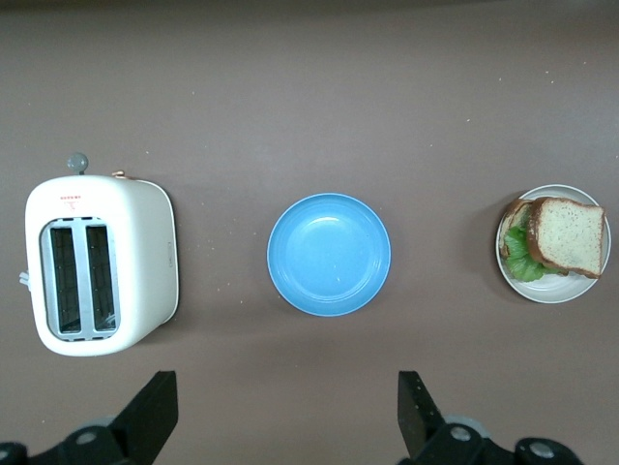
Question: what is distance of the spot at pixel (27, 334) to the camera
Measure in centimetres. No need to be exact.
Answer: Close to 61 centimetres.

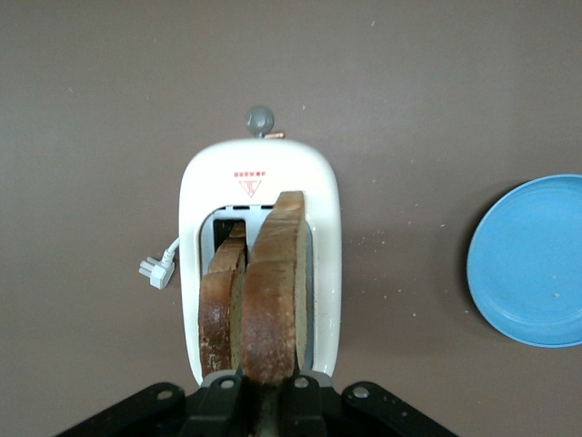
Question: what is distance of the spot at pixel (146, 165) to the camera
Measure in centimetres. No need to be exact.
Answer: Close to 44 centimetres.

